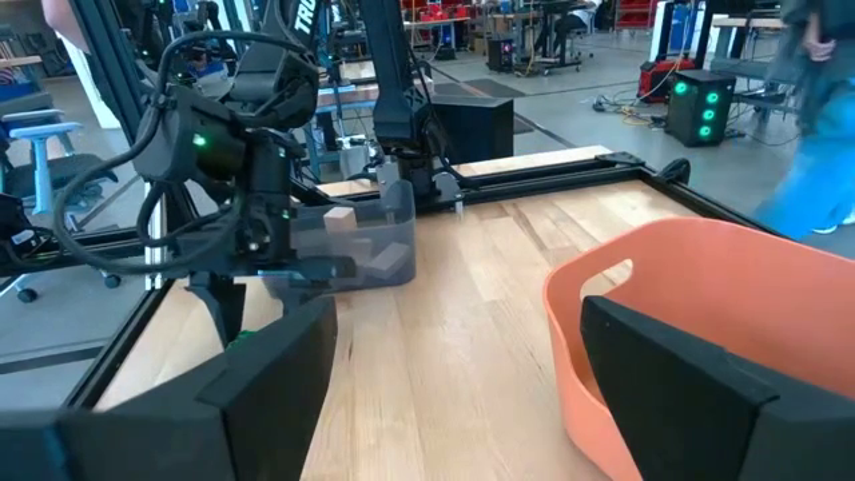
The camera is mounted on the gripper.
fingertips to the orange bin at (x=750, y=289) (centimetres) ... 31.6
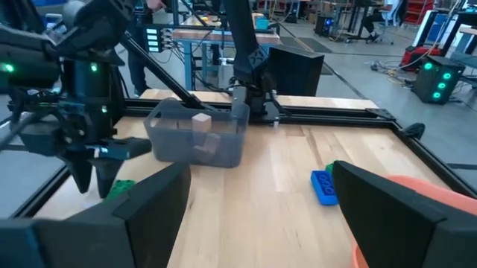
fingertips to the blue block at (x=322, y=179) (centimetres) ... 34.8
